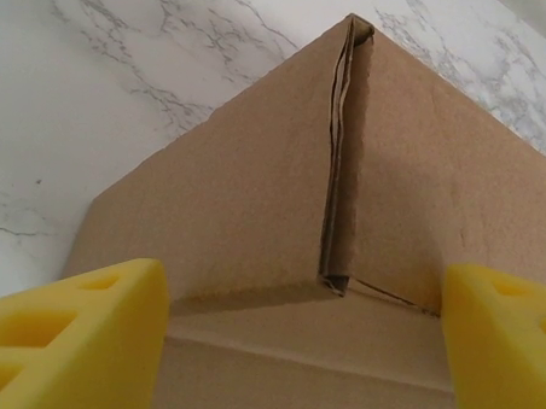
- left or right for the box at <399, 165>
- Right
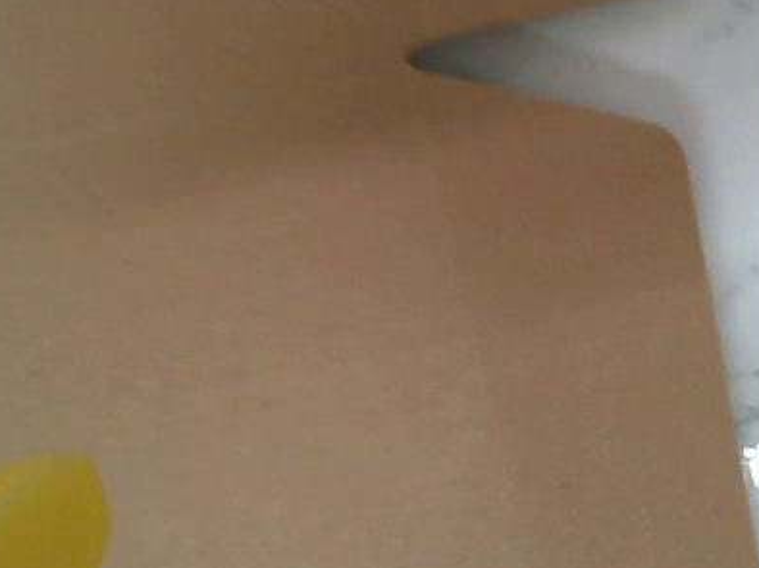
- left or right for the flat paper box at <280, 216>
- Left
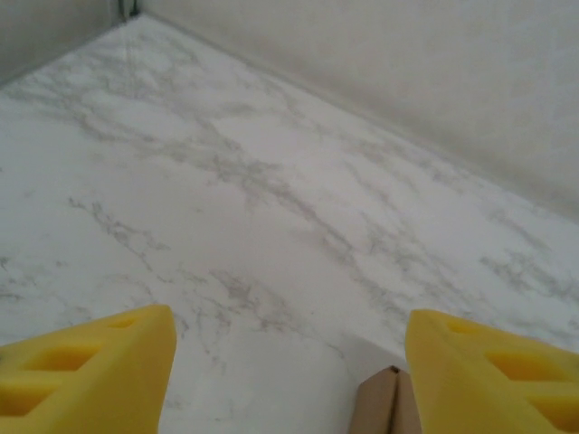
- left or right for the box at <387, 405>
- Right
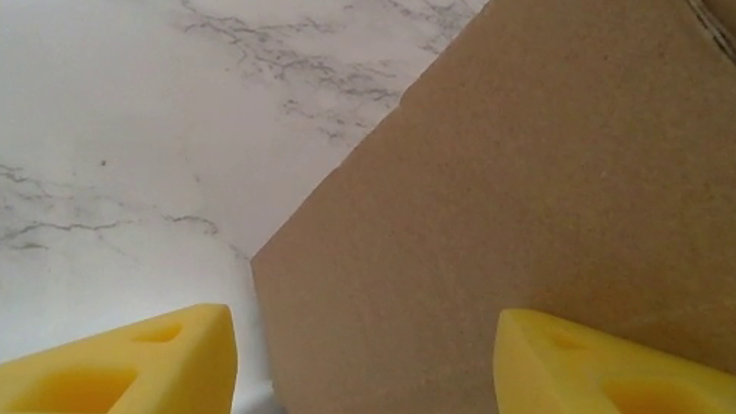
- left or right for the paper box at <560, 173>
- Right
